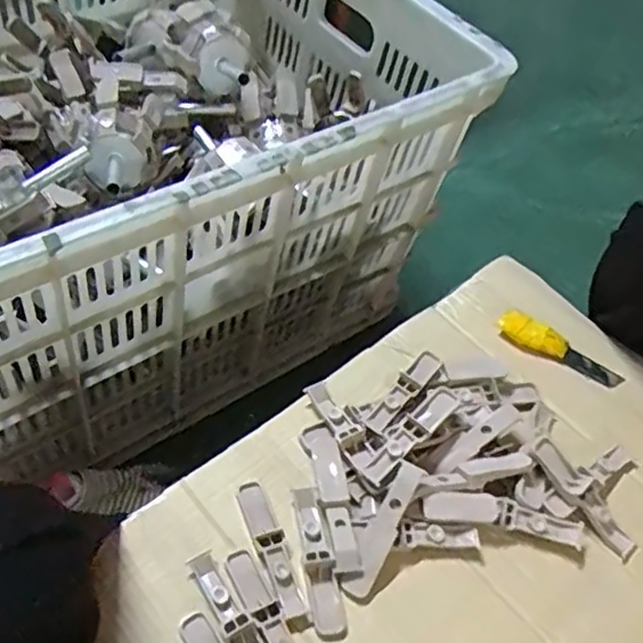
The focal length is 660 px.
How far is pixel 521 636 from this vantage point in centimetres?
46.3

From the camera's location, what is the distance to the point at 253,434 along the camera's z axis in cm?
51.6

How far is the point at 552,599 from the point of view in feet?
1.586

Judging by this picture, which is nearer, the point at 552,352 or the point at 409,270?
the point at 552,352

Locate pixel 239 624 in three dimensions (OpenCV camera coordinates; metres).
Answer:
(-0.054, 0.196, 0.421)

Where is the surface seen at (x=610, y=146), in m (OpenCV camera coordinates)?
(0.497, -0.306, 1.273)

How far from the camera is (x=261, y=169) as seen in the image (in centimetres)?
54.3

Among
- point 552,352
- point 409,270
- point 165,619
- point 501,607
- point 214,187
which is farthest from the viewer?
point 409,270

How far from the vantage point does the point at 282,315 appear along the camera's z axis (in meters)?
0.794

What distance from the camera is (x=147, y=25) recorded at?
751 mm

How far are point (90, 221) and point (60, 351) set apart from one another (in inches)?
6.63

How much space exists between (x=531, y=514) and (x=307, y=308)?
38.7cm

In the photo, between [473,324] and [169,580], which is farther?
[473,324]

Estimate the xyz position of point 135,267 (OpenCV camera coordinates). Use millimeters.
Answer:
(-167, -48, 574)

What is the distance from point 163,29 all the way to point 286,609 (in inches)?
24.64

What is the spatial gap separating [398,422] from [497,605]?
14.0 centimetres

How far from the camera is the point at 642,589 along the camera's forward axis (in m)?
0.501

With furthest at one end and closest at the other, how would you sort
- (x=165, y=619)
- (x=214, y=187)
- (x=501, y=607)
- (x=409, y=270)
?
(x=409, y=270) → (x=214, y=187) → (x=501, y=607) → (x=165, y=619)

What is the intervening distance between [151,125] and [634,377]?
498 mm

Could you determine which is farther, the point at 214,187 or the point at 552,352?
the point at 552,352

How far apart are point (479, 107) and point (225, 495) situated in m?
0.467

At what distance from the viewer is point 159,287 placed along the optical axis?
59.7 centimetres

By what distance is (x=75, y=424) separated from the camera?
650mm
